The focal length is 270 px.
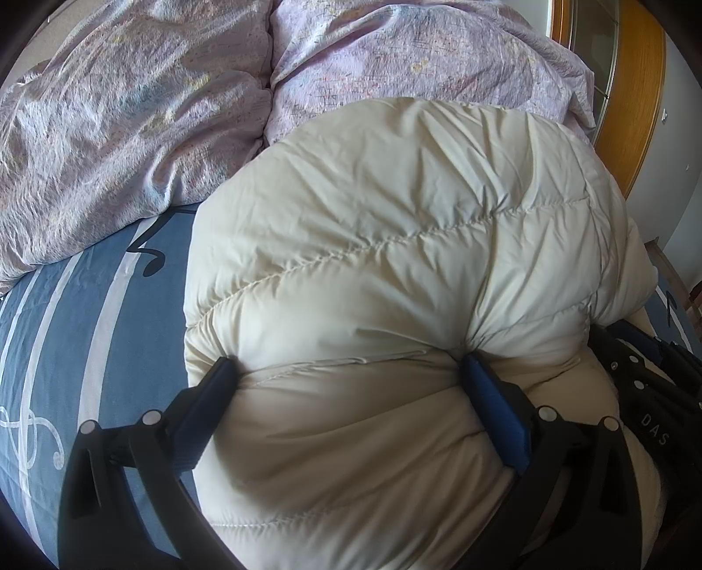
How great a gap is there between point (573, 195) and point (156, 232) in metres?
0.331

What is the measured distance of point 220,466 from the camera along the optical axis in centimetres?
6.8

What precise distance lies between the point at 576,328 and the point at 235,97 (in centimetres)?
33.3

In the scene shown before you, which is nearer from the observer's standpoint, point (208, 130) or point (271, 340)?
point (271, 340)

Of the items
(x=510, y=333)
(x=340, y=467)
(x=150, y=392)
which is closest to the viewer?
(x=340, y=467)

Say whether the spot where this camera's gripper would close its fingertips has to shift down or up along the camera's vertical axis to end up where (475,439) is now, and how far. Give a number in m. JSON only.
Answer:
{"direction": "down", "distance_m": 0.018}

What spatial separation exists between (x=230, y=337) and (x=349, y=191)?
6.6cm

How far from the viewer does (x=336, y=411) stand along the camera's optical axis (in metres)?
0.077

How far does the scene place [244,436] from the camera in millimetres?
75

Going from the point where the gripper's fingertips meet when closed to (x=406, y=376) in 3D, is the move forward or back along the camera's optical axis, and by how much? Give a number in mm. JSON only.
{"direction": "back", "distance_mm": 45}

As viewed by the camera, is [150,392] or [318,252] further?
[150,392]

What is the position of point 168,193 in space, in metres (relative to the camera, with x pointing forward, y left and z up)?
(0.228, 0.191, 0.098)

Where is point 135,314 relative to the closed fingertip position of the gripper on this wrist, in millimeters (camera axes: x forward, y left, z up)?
(33, 168, 13)

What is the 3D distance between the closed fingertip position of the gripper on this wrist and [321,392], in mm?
52

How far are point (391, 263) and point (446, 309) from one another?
0.99 inches

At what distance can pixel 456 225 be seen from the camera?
83mm

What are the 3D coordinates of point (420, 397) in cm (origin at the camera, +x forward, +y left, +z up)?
(8.6, -2.4, -3.8)

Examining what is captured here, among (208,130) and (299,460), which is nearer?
(299,460)

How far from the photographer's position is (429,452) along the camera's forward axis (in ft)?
0.235

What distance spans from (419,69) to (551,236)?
0.763 feet

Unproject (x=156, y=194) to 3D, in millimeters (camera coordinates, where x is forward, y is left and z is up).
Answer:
(225, 207, 98)

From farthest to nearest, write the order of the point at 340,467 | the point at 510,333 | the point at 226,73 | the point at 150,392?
the point at 226,73
the point at 150,392
the point at 510,333
the point at 340,467

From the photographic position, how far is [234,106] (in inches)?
8.55

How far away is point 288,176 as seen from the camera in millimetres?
87

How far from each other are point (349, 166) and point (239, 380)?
87 millimetres

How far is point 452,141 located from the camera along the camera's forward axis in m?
0.080

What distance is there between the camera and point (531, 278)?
8.2 cm
